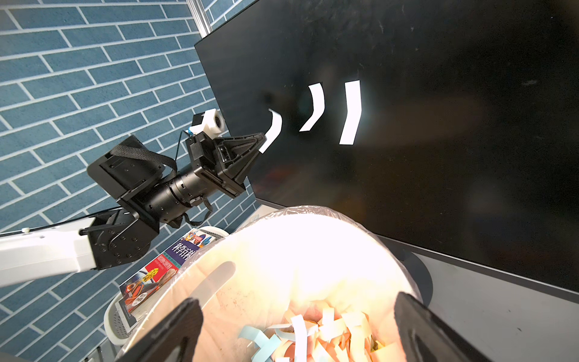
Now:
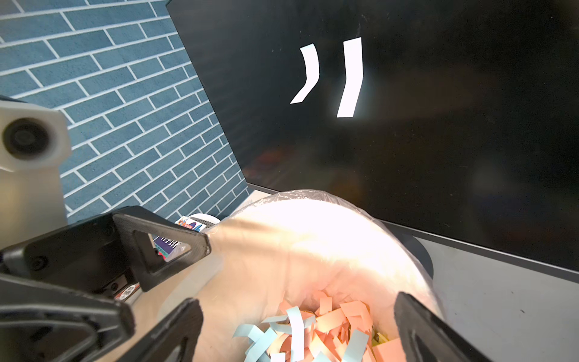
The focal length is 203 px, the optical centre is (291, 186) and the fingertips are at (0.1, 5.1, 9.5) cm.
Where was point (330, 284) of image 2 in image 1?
[333, 295]
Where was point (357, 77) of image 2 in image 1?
[356, 111]
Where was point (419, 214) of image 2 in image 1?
[414, 230]
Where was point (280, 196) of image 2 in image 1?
[288, 211]
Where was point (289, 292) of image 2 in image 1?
[294, 302]
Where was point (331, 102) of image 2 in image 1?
[334, 131]
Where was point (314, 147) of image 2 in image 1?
[319, 168]
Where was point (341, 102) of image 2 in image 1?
[342, 131]
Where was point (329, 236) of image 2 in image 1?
[331, 249]
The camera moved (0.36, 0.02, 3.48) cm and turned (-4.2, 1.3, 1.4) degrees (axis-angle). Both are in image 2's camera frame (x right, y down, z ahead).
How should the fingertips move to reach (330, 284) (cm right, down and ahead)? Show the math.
Same point in image 1: (333, 295)
Lens distortion: small
Without the rotation = (333, 295) rotated by (4.2, -1.3, -1.4) degrees = (329, 275)
Shift in y = 275 - 284 = -9 px, too small to triangulate
Estimated depth ~ 29.9 cm
Right of the camera ~ 5.8 cm
Down from the camera ~ 13.4 cm
Offset = (right, down, depth) - fingertips = (5.8, 13.4, 29.9) - (0.1, 5.1, 9.5) = (5.7, 8.3, 20.4) cm
Between the fingers? no
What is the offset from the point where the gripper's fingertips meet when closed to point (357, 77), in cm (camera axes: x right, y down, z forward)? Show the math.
Same point in image 1: (356, 111)
Lens distortion: small, but non-square pixels can throw off triangulation
Estimated depth ~ 22.9 cm
Right of the camera ~ 7.4 cm
Down from the camera ~ -11.5 cm
Offset = (right, down, depth) - fingertips = (7.4, -11.5, 22.9) - (0.1, 5.1, 9.5) = (7.3, -16.6, 13.4) cm
Between the fingers? no
